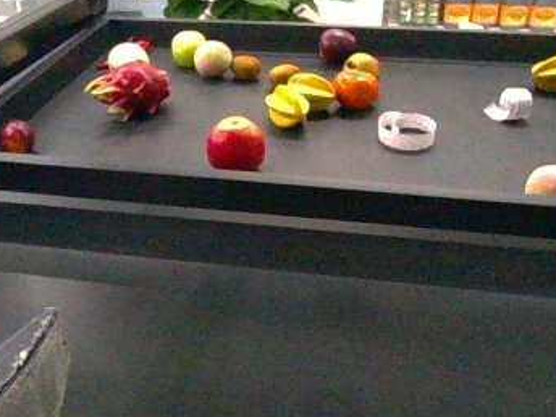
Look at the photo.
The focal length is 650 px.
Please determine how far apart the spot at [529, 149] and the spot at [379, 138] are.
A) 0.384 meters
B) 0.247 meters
B) 0.247 meters
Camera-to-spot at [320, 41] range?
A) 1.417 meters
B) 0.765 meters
A) 1.417 meters
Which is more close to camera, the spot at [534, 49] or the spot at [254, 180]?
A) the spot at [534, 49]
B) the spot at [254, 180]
B) the spot at [254, 180]
